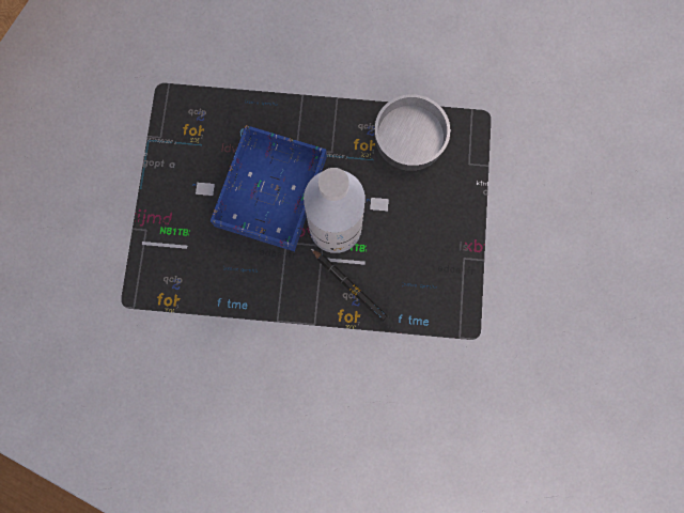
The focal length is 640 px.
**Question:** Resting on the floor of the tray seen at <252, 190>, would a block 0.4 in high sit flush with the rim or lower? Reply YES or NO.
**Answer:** YES

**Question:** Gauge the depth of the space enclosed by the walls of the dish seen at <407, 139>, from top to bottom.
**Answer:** about 0.8 in

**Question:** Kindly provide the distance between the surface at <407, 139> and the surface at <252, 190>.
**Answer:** about 8.1 in

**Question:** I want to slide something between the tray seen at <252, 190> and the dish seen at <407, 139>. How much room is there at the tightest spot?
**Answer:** about 2.5 in

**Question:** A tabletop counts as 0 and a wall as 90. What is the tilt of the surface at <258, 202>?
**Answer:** about 0 degrees

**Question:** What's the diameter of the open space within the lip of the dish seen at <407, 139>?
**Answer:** about 3.4 in

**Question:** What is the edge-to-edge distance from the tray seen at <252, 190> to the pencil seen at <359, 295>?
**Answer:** about 0.8 in

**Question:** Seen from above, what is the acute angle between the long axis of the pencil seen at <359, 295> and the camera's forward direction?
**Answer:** about 46 degrees

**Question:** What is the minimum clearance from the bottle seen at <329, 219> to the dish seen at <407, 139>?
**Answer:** about 2.9 in

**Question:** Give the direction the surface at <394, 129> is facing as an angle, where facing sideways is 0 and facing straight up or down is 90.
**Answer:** about 90 degrees

